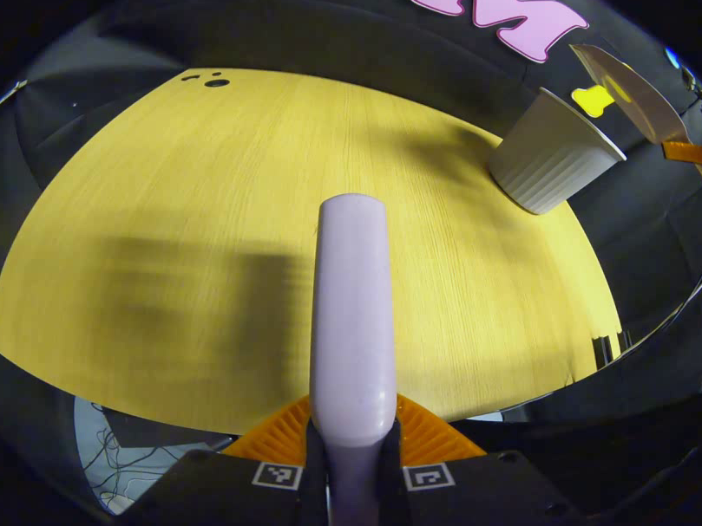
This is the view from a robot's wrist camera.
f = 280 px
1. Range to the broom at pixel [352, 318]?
0.12 meters
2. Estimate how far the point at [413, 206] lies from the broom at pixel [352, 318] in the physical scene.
0.27 meters
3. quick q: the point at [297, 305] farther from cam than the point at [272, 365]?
Yes
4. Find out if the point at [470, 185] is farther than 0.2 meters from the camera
Yes
